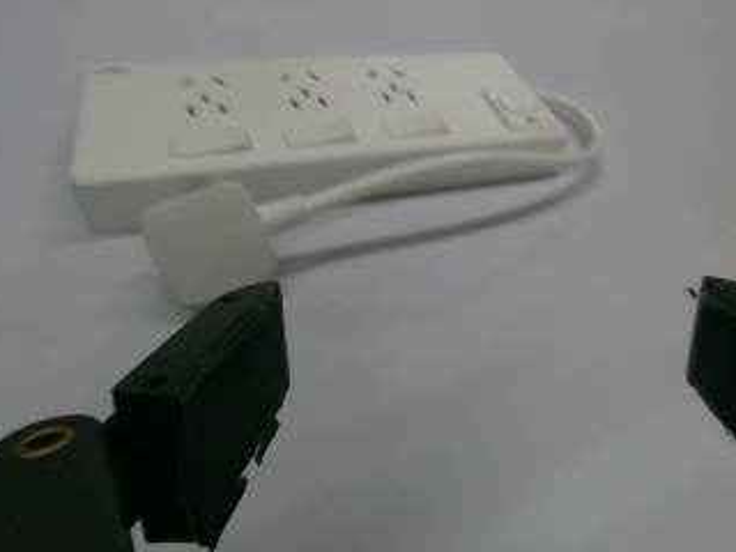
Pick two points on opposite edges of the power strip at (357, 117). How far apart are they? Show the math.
True span ~ 21.1 cm
Opposite edges: (76, 153), (537, 95)
Span in the image = sqrt((537 - 76)**2 + (153 - 95)**2) = 465 px
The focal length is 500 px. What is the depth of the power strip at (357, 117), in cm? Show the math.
Depth = focal length * true span / span in the image = 500 * 21.1 / 465 = 22.7 cm
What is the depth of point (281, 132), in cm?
21.3
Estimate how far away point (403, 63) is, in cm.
27.0
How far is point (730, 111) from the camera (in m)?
0.34
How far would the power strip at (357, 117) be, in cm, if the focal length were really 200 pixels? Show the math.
Depth = focal length * true span / span in the image = 200 * 21.1 / 465 = 9.1 cm
